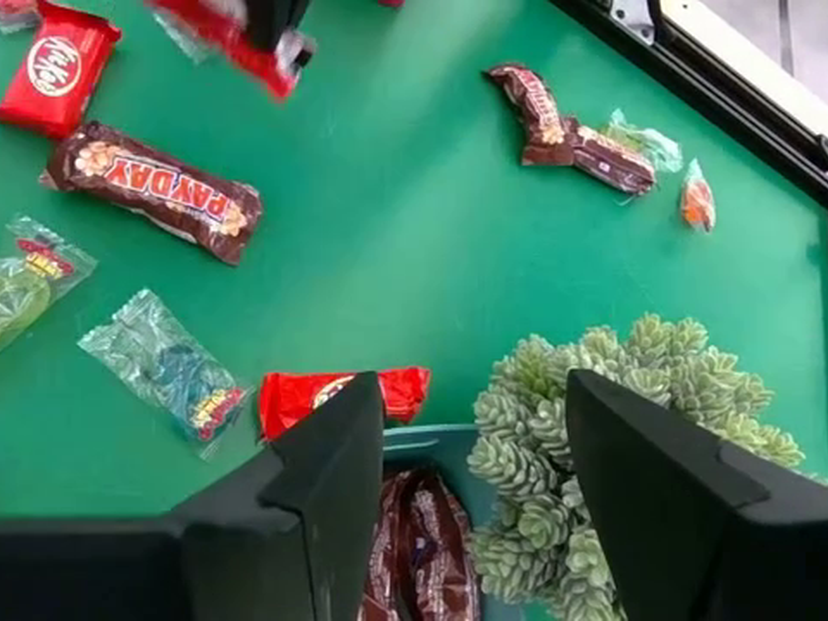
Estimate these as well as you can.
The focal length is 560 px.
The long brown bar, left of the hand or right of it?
Left
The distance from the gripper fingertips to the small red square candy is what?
28.4 centimeters
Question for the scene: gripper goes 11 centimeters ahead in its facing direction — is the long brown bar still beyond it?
Yes
